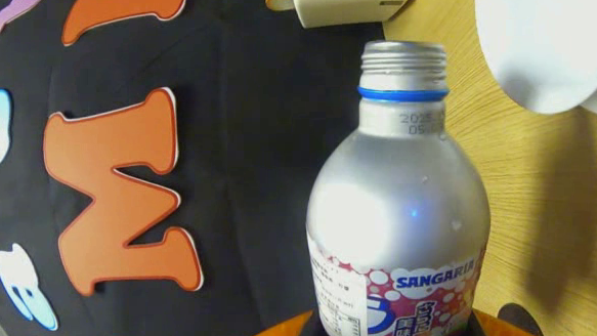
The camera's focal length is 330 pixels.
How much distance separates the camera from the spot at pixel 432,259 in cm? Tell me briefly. Roughly 7.8 cm.
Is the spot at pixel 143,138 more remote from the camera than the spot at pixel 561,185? Yes
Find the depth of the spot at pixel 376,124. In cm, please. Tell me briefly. Around 8.9 cm.
